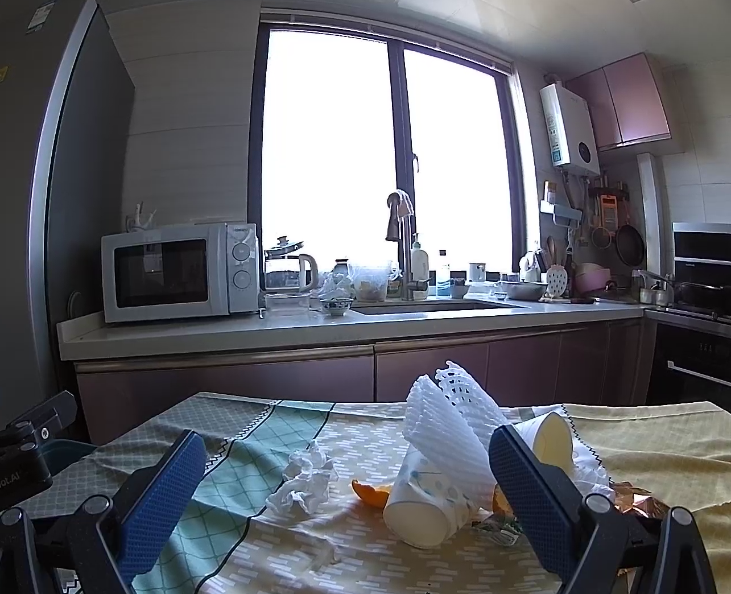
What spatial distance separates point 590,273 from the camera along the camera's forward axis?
1.632 m

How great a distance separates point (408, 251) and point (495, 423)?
1.189 m

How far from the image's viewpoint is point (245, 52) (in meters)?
1.187

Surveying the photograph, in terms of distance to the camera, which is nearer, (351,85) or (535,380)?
(535,380)

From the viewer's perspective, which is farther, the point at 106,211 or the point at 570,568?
the point at 106,211

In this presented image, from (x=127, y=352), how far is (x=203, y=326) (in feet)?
0.667

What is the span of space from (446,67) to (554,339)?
1587 mm

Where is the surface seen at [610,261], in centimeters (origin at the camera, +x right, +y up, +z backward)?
(148.1, 25.7, -174.1)

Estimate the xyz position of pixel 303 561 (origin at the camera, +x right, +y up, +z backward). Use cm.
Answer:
(-4.3, -18.9, -19.6)

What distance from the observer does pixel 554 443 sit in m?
0.249

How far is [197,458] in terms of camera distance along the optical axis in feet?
0.302

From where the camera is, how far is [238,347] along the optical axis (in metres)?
0.710

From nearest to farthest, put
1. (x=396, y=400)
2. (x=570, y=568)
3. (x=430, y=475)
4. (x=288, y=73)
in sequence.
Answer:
(x=570, y=568) < (x=430, y=475) < (x=396, y=400) < (x=288, y=73)

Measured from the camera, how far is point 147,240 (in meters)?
0.799

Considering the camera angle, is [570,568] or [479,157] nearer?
[570,568]

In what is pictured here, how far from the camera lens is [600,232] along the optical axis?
1780mm

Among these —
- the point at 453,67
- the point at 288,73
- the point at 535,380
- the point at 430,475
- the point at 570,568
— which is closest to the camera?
the point at 570,568

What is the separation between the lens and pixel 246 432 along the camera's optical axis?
40.8 cm

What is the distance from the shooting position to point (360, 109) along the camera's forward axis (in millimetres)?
1505

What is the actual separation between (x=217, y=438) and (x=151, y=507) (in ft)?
1.152

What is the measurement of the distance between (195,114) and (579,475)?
1.532 metres

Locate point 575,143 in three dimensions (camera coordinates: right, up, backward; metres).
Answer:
(1.203, 0.909, -1.609)

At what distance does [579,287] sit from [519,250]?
0.402 m
